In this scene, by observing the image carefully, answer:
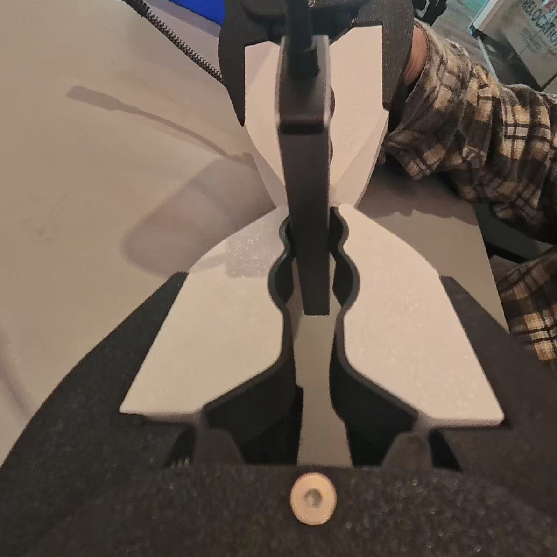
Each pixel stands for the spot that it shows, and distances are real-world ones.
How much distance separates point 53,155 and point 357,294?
0.800ft

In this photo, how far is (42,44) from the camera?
299 mm

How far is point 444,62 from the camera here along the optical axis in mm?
241

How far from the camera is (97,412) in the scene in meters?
0.07

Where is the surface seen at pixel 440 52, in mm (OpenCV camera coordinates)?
(115, -159, 236)

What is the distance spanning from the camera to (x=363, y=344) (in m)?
0.08

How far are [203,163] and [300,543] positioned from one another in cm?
27.5

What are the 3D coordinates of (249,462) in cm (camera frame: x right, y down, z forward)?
(-1.2, 8.8, 19.7)

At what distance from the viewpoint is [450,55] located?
0.25 metres

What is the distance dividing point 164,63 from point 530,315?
411 mm

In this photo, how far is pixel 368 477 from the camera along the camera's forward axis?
0.176ft

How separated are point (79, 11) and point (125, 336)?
387mm

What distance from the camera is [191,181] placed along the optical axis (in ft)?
0.91

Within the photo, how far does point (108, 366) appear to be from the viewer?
0.08 metres

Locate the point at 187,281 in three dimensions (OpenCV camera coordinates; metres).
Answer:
(-0.021, 0.000, 0.094)

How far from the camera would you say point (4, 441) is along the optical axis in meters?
0.17

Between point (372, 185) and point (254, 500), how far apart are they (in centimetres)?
33.0
